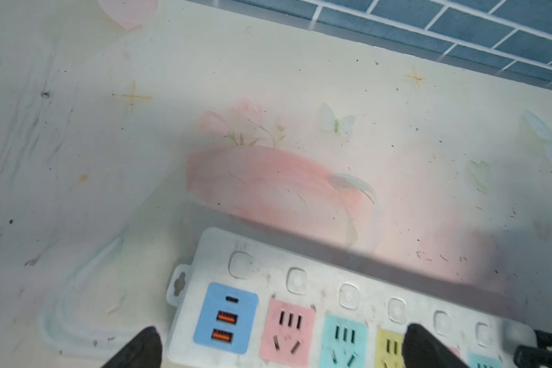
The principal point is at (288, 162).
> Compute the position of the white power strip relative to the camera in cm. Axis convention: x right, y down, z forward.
0.1, 8.8, 18.6
